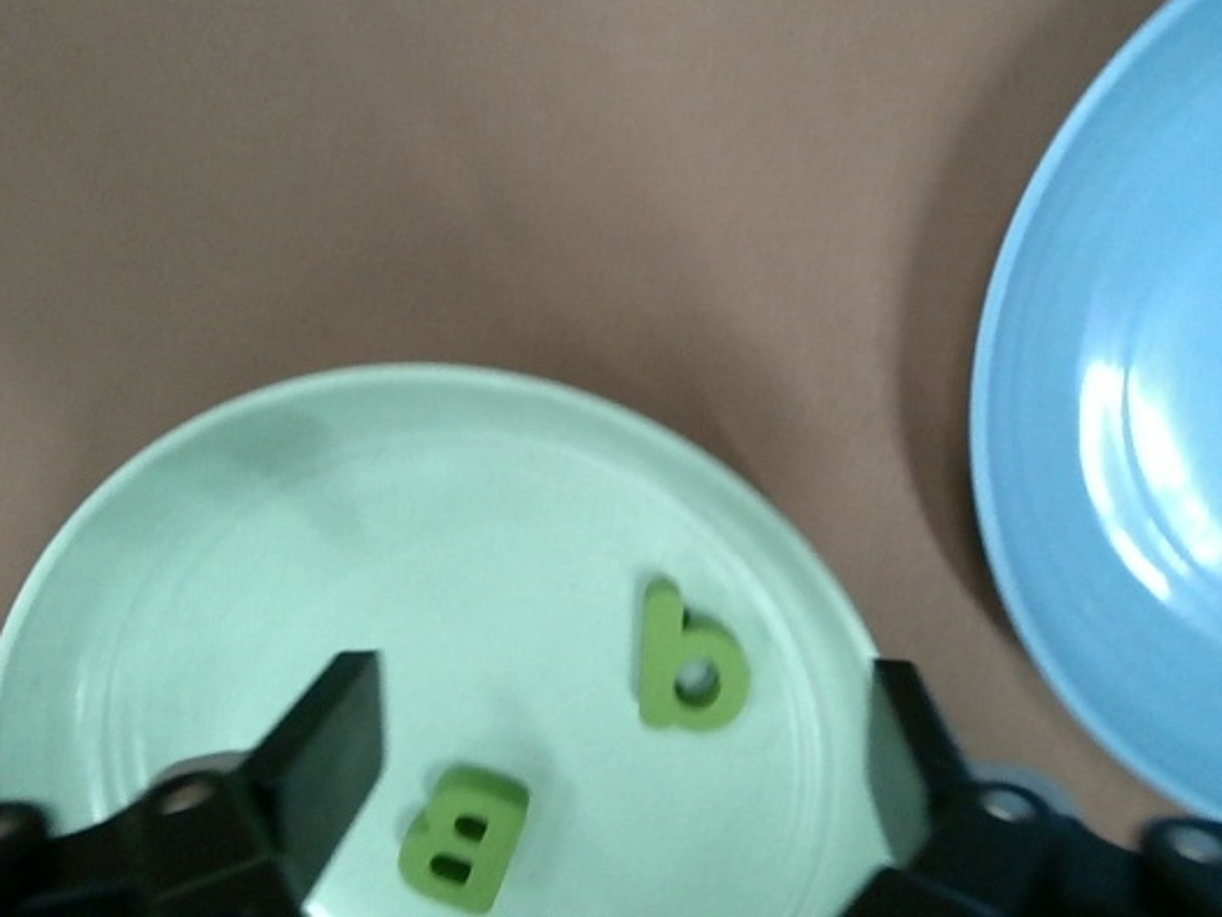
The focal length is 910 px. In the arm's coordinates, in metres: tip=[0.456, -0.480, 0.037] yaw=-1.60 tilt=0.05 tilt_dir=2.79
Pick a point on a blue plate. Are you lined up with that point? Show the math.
Blue plate: pixel (1197, 381)
Going straight down, the gripper lands at: (637, 637)
Error right in the picture ≈ 0.120 m
Error up in the picture ≈ 0.053 m
Picture right, in the arm's axes = (cos(yaw), sin(yaw)) = (cos(-1.60), sin(-1.60)) = (-0.029, -1.000)
Picture up, in the arm's axes = (-sin(yaw), cos(yaw)) = (1.000, -0.029)
Move = error right × picture right + error up × picture up = 0.120 × (-0.029, -1.000) + 0.053 × (1.000, -0.029) = (0.050, -0.122) m
Goal = tip + move = (0.456, -0.480) + (0.050, -0.122) = (0.506, -0.602) m
Distance to move = √(0.050² + (-0.122)²) = 0.132 m
Lined up (within 0.02 m)? 0.132 ≥ 0.02, so no
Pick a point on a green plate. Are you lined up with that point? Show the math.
Green plate: pixel (467, 521)
Going straight down, the gripper lands at: (637, 637)
Error right in the picture ≈ -0.036 m
Error up in the picture ≈ 0.025 m
Picture right, in the arm's axes = (cos(yaw), sin(yaw)) = (cos(-1.60), sin(-1.60)) = (-0.029, -1.000)
Picture up, in the arm's axes = (-sin(yaw), cos(yaw)) = (1.000, -0.029)
Move = error right × picture right + error up × picture up = -0.036 × (-0.029, -1.000) + 0.025 × (1.000, -0.029) = (0.026, 0.035) m
Goal = tip + move = (0.456, -0.480) + (0.026, 0.035) = (0.482, -0.445) m
Distance to move = √(0.026² + 0.035²) = 0.044 m
Lined up (within 0.02 m)? 0.044 ≥ 0.02, so no
